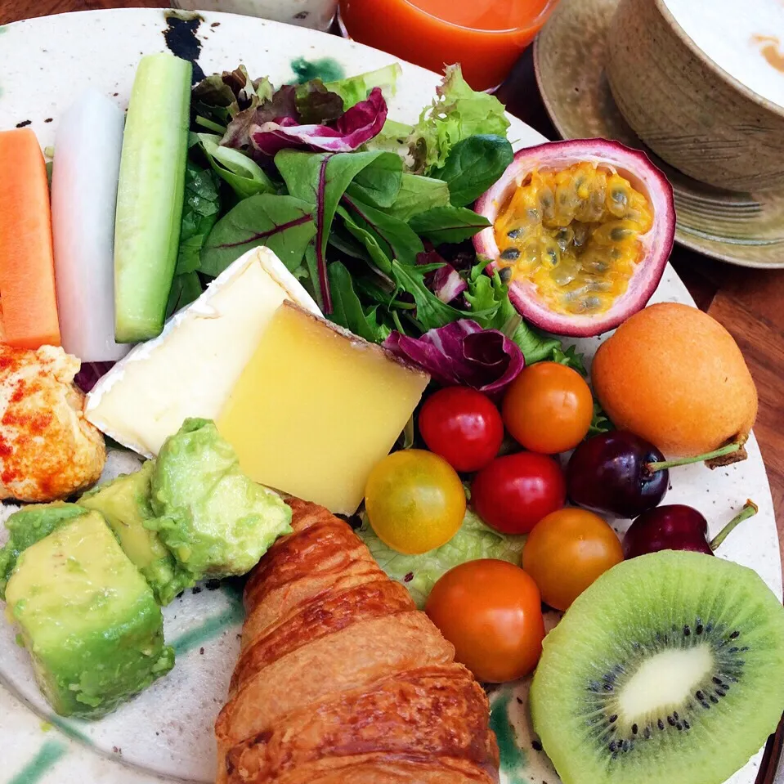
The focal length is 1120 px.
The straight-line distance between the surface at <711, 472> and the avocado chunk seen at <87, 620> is 155 millimetres.
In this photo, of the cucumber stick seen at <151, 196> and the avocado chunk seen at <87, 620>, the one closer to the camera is the avocado chunk.
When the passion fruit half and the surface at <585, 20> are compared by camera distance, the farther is the surface at <585, 20>.
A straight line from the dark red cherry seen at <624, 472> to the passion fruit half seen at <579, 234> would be 68 millimetres long.
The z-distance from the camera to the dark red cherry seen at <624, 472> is 260 millimetres.
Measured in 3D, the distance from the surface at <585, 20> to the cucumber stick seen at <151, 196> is 152 millimetres.
